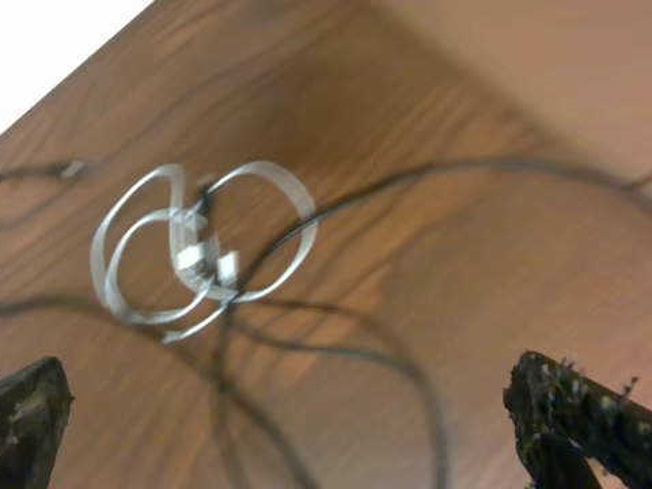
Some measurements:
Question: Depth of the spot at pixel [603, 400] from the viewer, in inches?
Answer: The spot at pixel [603, 400] sits about 2.9 inches away.

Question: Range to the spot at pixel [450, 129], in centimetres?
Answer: The depth is 34.9 centimetres.

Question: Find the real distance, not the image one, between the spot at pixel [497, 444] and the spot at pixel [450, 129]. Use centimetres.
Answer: Roughly 22.4 centimetres.

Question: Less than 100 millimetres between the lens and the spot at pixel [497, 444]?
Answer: no

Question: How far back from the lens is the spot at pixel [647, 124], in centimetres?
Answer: Its depth is about 33.3 centimetres.

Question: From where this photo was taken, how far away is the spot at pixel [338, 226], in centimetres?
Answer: Roughly 33.8 centimetres from the viewpoint.

